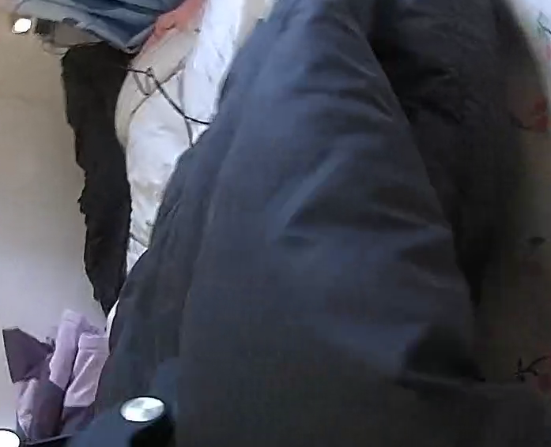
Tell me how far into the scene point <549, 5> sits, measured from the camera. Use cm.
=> 12.9 cm
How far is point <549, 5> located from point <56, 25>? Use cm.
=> 129.8 cm
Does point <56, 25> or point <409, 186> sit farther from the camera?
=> Point <56, 25>
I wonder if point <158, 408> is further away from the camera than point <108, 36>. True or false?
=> False
